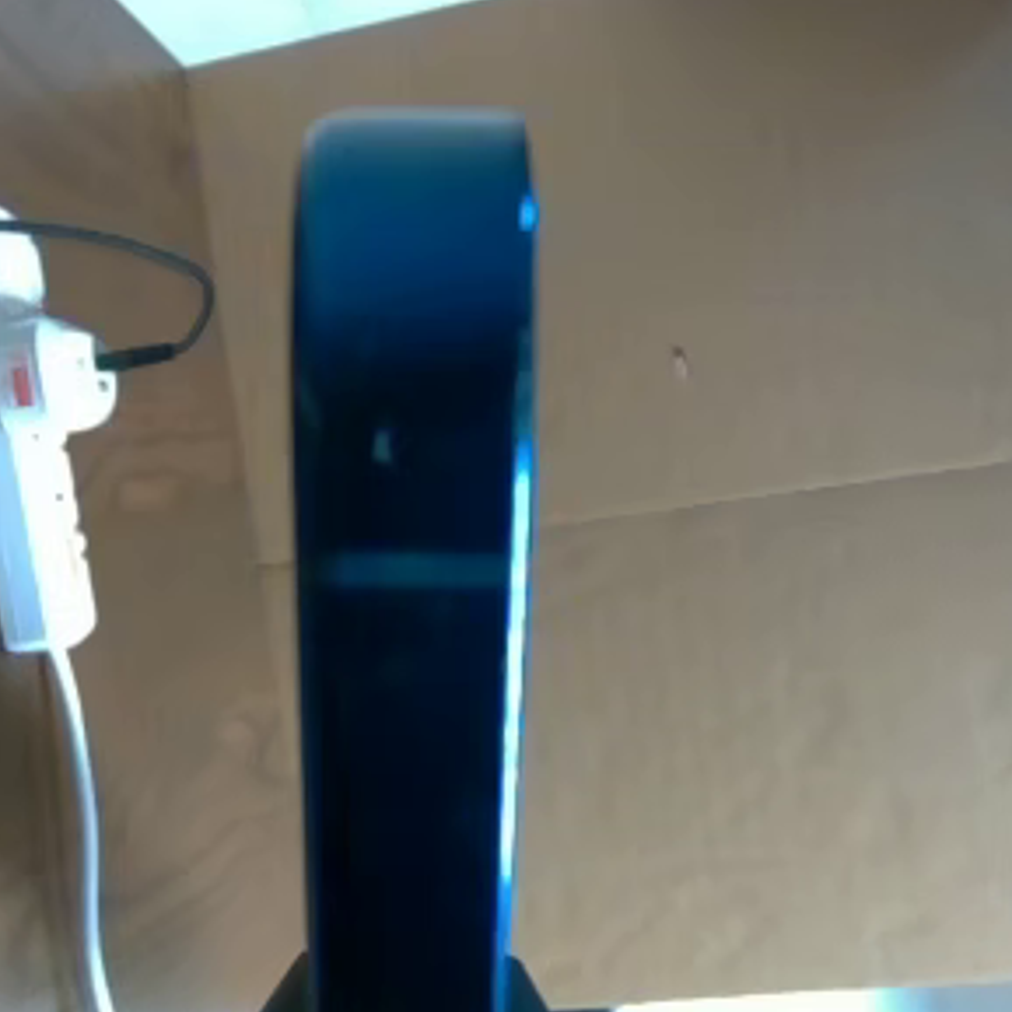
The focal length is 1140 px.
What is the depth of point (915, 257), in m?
0.838
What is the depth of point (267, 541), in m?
0.975
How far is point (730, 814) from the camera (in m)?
0.930
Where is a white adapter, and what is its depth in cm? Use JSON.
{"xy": [36, 393], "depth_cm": 49.8}
